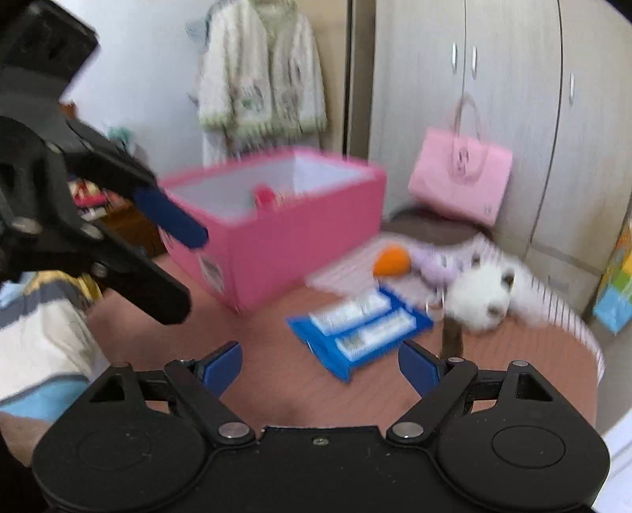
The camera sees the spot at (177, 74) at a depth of 1168 millimeters.
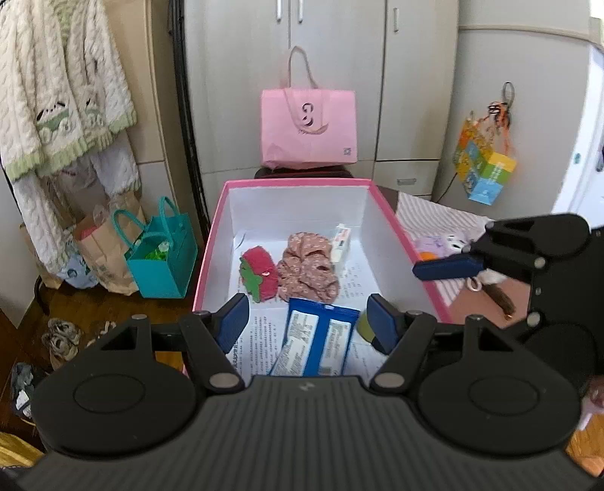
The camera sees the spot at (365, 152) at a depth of 1096 millimeters.
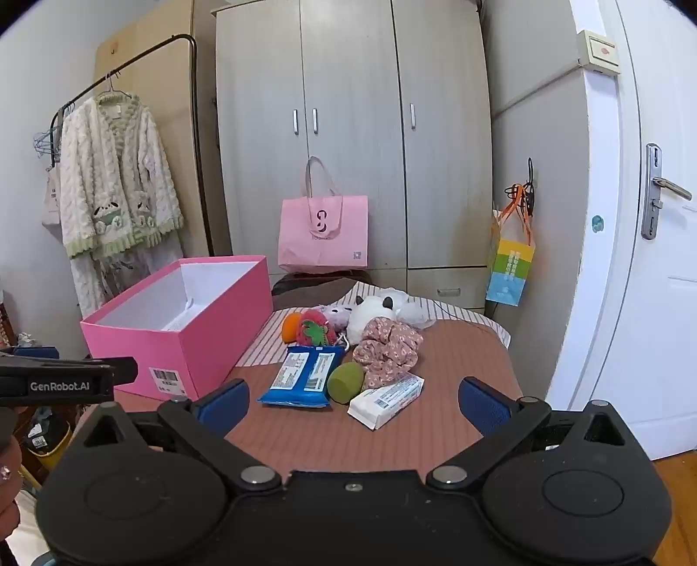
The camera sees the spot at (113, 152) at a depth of 862 millimeters.
